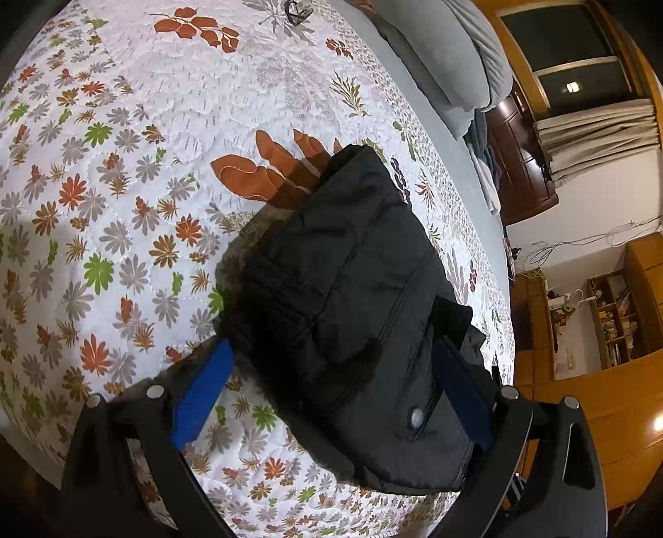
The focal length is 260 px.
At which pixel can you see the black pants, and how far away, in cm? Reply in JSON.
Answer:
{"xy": [352, 290], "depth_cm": 12.0}

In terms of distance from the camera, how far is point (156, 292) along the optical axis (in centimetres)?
8.3

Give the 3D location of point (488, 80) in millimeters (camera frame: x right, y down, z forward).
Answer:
(625, -772, 654)

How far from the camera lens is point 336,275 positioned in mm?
115

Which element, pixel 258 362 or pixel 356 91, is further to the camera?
pixel 356 91

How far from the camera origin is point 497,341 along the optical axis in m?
0.66

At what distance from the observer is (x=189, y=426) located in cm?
6.0

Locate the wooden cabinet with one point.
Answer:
(656, 422)

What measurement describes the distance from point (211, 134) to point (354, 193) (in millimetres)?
89

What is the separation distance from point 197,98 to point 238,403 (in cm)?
16.7

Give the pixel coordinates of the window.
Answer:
(572,87)

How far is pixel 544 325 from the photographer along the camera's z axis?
63.76 inches

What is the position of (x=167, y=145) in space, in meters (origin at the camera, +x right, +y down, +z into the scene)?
(-0.081, -0.062, 0.093)

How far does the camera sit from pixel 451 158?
742 mm

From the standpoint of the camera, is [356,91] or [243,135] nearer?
[243,135]

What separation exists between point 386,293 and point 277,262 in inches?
2.61

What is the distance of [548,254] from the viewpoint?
1841mm

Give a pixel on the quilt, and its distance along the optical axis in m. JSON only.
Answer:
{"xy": [124, 186], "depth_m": 0.075}

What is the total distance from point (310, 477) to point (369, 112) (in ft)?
1.39

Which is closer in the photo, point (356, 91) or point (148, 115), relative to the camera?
point (148, 115)

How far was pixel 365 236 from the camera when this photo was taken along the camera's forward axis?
13.6 centimetres
